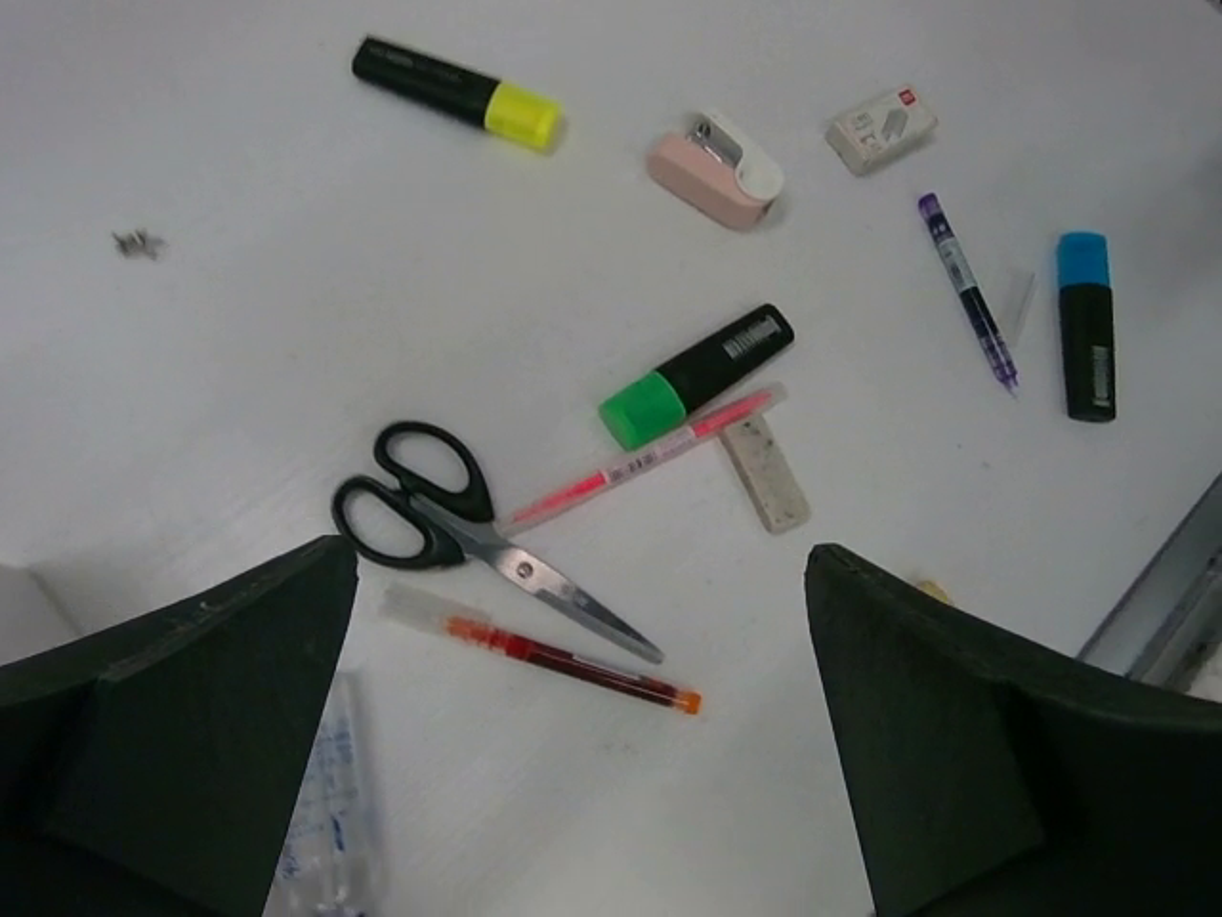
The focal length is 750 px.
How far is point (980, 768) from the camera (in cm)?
8.0
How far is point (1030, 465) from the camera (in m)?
0.375
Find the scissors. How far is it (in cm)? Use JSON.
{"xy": [451, 520], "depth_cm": 32.2}
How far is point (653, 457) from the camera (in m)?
0.343
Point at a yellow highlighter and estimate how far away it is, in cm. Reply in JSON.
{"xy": [489, 104], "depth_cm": 36.6}
